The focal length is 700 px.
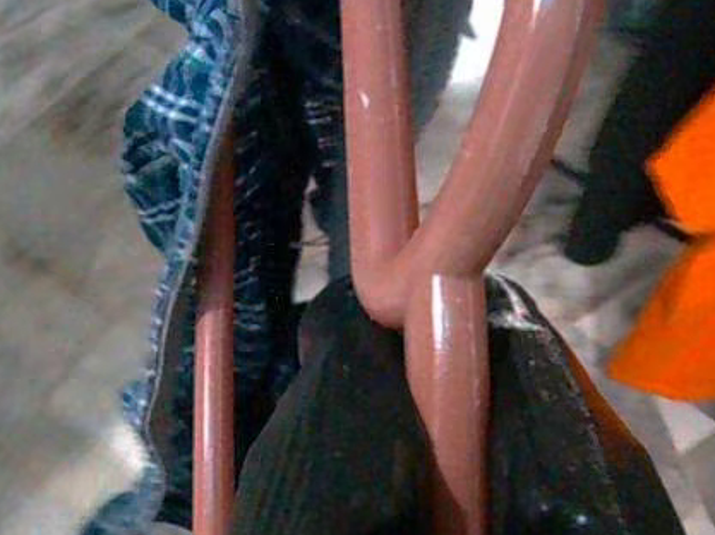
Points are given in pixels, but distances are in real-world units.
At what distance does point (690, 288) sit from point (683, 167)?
17.3cm

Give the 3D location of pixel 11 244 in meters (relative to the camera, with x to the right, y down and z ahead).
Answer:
(-0.485, -0.032, 0.983)

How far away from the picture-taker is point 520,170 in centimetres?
6.1

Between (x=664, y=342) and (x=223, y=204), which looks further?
(x=664, y=342)

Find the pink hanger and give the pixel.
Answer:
(506, 143)

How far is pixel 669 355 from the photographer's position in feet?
2.810

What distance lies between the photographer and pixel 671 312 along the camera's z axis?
0.830 m

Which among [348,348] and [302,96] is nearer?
[348,348]

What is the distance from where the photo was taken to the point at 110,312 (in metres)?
0.939

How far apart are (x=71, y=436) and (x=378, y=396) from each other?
0.857 metres

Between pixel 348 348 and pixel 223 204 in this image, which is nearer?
pixel 348 348

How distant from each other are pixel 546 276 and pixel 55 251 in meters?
0.765

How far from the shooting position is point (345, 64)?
8.5 centimetres

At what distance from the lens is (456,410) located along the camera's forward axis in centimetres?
6.3

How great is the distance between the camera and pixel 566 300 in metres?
1.133

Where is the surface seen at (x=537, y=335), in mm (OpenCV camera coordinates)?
(18, 7, 71)

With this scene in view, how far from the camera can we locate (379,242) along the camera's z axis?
74 mm

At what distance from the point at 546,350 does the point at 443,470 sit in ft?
0.054
